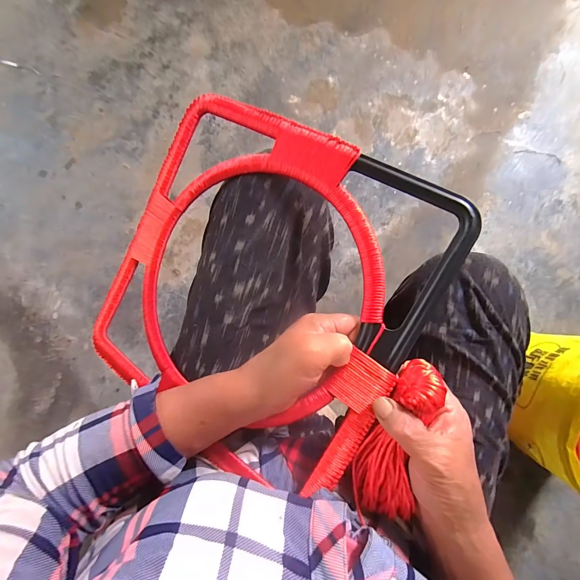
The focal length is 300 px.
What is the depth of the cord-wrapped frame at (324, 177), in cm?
31.3
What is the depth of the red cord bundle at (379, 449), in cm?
25.7
